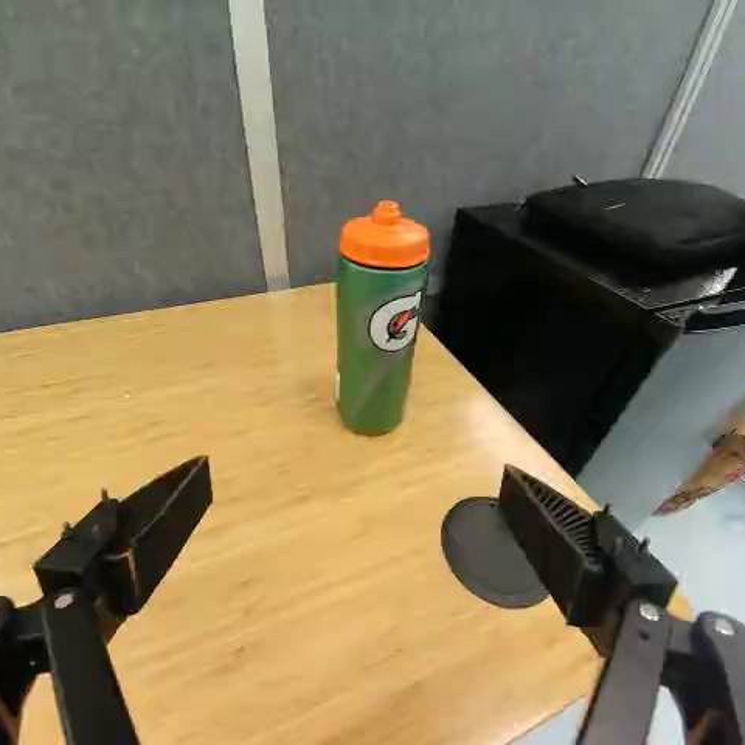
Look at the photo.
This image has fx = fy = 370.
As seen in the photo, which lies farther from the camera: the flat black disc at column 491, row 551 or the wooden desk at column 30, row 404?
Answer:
wooden desk
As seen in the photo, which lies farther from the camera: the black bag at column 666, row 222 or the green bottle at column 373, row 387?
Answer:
black bag
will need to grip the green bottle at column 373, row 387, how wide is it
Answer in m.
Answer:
0.074
